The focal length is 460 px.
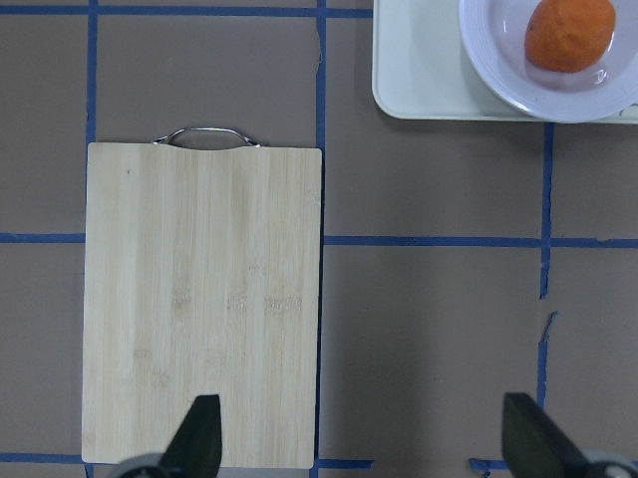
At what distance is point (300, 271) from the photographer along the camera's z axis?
481mm

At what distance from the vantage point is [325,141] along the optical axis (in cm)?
48.4

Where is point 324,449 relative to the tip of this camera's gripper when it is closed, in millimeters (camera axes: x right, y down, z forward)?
(-11, 167, 330)

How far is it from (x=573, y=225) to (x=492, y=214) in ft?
0.285

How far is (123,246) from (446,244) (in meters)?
0.338

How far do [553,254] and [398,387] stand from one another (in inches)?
8.56

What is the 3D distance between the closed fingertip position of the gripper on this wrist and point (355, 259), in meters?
0.330

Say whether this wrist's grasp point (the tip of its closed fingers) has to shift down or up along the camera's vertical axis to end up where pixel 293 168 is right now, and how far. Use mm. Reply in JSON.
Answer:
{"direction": "up", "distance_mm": 131}

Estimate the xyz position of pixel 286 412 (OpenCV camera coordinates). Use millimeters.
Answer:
(-39, 184, 484)

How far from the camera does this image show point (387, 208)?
1.597 ft

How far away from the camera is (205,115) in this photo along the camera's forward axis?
48.3cm

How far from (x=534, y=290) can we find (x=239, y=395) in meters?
0.330

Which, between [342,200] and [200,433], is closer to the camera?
[200,433]

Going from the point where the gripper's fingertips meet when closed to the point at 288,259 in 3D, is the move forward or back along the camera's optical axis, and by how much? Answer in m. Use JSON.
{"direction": "forward", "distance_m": 0.320}

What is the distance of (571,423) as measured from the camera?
1.612 ft

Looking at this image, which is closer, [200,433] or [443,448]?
[200,433]

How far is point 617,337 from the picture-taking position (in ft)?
1.606

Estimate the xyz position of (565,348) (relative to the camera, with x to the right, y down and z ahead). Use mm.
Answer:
(257, 117, 489)

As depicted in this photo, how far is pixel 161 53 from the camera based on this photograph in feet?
1.580

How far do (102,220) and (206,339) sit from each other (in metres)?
0.164

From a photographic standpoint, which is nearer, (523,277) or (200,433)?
(200,433)

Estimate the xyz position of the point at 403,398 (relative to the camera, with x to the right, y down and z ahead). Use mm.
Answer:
(85, 171, 490)

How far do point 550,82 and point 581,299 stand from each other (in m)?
0.230

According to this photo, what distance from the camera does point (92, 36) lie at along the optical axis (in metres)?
0.481

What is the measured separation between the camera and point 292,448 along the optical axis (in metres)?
0.485
